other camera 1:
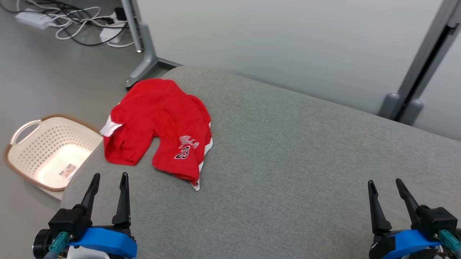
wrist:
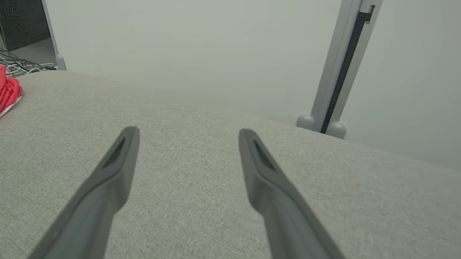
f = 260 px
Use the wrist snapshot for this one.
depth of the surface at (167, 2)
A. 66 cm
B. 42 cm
A

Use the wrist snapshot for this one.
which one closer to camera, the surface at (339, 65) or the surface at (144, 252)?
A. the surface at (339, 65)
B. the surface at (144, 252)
B

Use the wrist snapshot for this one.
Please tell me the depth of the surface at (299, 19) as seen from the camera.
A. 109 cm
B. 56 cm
B

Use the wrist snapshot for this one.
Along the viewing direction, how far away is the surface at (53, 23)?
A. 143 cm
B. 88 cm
B

